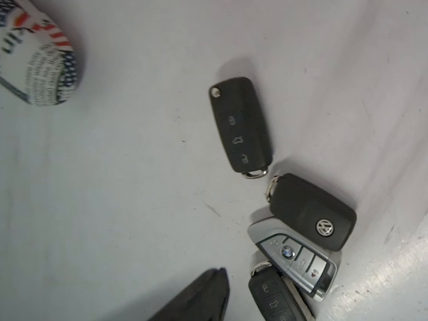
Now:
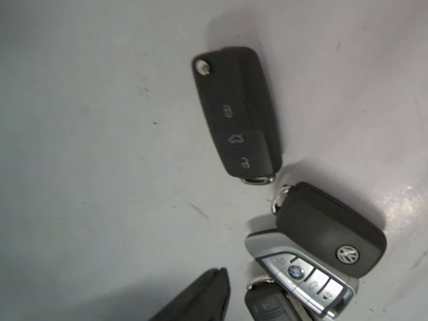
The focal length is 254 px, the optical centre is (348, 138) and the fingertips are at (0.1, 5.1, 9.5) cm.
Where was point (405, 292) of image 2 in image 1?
[382, 270]
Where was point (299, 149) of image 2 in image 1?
[285, 149]
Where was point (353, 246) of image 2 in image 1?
[328, 219]
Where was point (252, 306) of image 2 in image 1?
[255, 289]
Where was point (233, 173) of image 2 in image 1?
[236, 169]
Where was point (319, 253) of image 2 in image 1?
[303, 230]
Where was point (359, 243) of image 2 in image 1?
[332, 216]
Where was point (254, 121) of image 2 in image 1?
[250, 125]
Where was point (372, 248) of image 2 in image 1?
[344, 221]
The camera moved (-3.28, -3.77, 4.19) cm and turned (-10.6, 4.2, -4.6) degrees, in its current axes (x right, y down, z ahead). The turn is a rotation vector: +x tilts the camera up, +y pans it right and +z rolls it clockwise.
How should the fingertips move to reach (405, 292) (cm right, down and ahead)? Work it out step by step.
In image 1: (382, 270)
Lens distortion: small
Without the rotation = (382, 270) rotated by (10.6, -4.2, 4.6) degrees = (353, 216)
Parallax in y = 216 − 292 = -76 px
Pixels from centre = 216 − 138 = 78 px
Depth = (focal length × move down − pixels from centre × move ahead) / parallax = (254 × (-3.77) − 78 × 4.19) / (-76) = (-957.58 − 326.82) / (-76) = -1284.4 / (-76) = 16.9 cm
Right of the camera ≈ 3.8 cm
Down from the camera ≈ 9.6 cm
Offset = (right, down, depth) − fingertips = (3.8, 9.6, 16.9) − (0.1, 5.1, 9.5) = (3.7, 4.5, 7.4) cm
If I closed now, would that point be between the fingertips? no
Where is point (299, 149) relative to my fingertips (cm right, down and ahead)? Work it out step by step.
In image 1: (285, 149)
Lens distortion: small
Without the rotation = (285, 149) rotated by (10.6, -4.2, 4.6) degrees = (265, 95)
Parallax in y = 95 − 149 = -54 px
Pixels from centre = 95 − 138 = -43 px
Depth = (focal length × move down − pixels from centre × move ahead) / parallax = (254 × (-3.77) − (-43) × 4.19) / (-54) = (-957.58 − (-180.17)) / (-54) = -777.41 / (-54) = 14.4 cm
Right of the camera = (x − centre x) × depth / focal length = (299 − 348) × 14.4 / 254 = -2.8 cm
Down from the camera = (y − centre y) × depth / focal length = (149 − 138) × 14.4 / 254 = 0.6 cm
Offset = (right, down, depth) − fingertips = (-2.8, 0.6, 14.4) − (0.1, 5.1, 9.5) = (-2.9, -4.5, 4.9) cm
If I closed now, would that point be between the fingertips? no
